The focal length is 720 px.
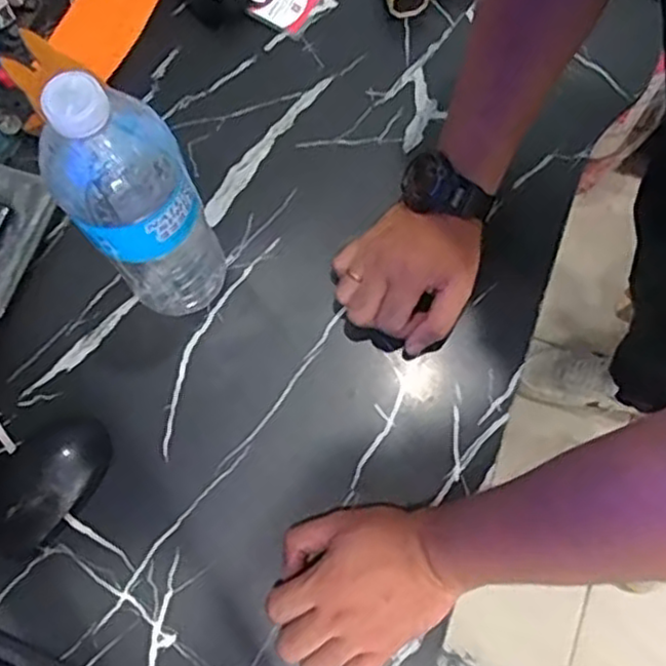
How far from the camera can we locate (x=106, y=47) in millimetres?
664

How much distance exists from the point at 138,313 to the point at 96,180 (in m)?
0.225

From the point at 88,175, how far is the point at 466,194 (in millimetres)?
286

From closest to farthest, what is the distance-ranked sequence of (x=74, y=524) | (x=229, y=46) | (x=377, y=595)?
(x=377, y=595) → (x=74, y=524) → (x=229, y=46)

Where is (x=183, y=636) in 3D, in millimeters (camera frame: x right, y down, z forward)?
(-108, 219, 528)

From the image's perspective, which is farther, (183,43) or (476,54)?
(183,43)

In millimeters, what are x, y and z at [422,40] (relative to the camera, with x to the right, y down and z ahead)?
(83, -272, 667)

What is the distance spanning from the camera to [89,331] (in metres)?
0.595

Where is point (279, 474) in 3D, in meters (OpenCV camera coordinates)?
(-0.041, 0.110, 0.564)

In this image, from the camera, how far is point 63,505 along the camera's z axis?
530 mm

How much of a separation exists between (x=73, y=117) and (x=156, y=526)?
31.8cm

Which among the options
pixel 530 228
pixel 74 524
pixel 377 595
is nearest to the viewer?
pixel 377 595

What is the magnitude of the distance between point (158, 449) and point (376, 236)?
24.0 centimetres

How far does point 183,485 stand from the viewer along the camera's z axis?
21.94 inches

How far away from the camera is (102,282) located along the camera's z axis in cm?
60.7

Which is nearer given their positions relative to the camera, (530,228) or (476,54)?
(476,54)

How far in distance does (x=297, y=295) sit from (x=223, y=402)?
0.107 metres

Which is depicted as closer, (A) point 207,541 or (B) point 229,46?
(A) point 207,541

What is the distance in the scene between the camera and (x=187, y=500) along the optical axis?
1.820ft

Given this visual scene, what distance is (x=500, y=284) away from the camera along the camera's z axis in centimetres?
58.9

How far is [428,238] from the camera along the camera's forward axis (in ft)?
1.813

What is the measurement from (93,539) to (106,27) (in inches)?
18.27

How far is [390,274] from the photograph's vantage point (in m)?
0.546
